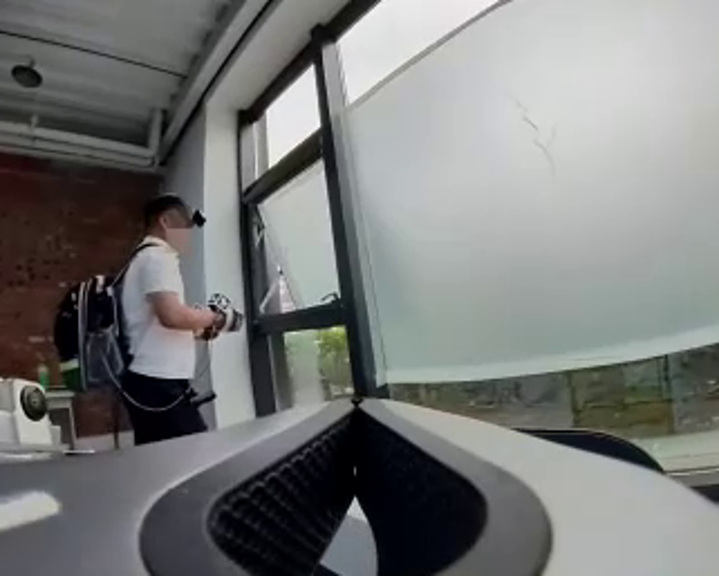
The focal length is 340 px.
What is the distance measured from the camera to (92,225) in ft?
7.193

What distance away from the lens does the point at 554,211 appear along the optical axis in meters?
0.846

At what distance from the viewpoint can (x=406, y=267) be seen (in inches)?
48.58

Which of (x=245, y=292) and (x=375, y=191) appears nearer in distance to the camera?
(x=375, y=191)

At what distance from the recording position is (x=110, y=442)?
209.8cm

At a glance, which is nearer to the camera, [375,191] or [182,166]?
[375,191]

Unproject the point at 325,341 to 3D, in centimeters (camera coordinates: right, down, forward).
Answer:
(-15.9, 25.6, 161.2)

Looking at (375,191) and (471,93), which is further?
(375,191)

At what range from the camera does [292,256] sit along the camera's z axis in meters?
1.781

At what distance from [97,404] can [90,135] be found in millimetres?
2140

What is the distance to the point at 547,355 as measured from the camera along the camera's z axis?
2.917 feet

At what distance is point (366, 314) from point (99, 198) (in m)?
2.397

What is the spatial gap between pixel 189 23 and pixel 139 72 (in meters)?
0.573

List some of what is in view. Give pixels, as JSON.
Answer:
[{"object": "backrest", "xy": [603, 449]}]

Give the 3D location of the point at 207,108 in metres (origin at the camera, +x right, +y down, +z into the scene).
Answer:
(-1.001, -1.136, 1.900)

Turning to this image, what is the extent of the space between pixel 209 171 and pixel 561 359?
199.6 cm

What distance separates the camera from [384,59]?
1260 millimetres

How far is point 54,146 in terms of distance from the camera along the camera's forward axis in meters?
1.826
